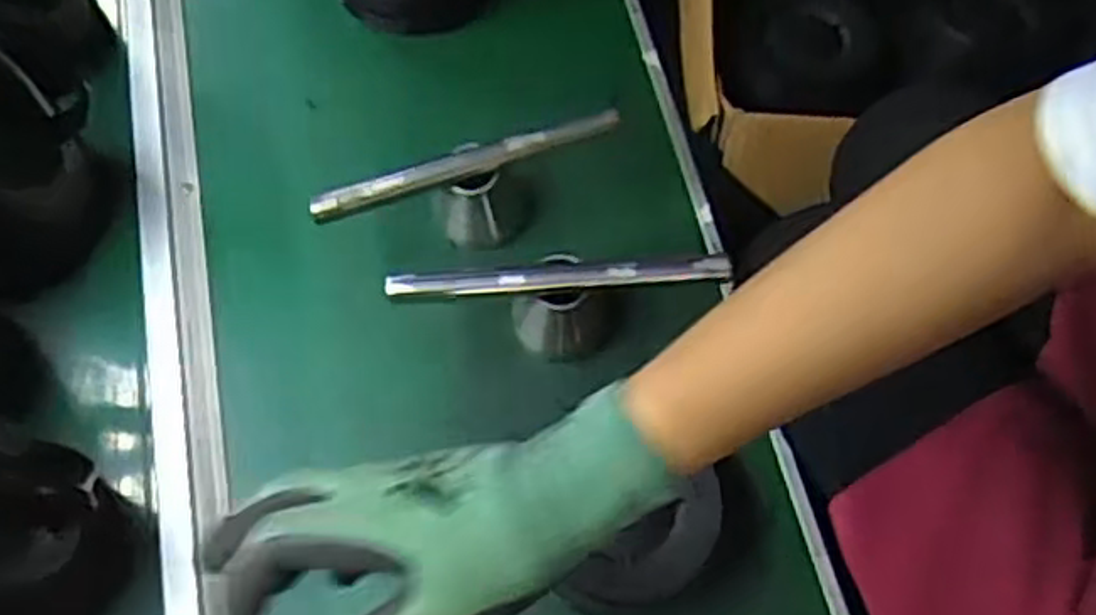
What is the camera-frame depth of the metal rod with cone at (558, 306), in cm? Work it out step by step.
Edges: (383, 286), (731, 282)
Real size across the line of sight ≈ 21.1 cm
Apparent size = √((731 − 383)² + (286 − 282)²) = 348 px
Focal length ≈ 1050 px
Depth = focal length × real size ÷ apparent size = 1050 × 21.1 ÷ 348 = 63.7 cm
